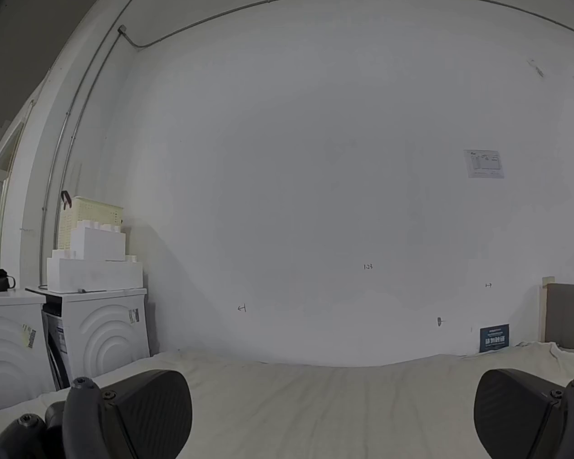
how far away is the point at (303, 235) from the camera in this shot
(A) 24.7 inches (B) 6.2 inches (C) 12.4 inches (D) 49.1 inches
D
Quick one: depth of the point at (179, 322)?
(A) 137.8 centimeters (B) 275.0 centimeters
A
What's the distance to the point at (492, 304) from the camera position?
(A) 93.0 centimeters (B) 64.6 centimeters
A
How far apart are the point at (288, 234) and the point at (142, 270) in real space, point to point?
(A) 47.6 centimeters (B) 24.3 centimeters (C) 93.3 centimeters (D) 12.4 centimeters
C
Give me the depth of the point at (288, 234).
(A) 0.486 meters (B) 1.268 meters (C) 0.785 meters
B
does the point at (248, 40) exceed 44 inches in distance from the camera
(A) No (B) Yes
B
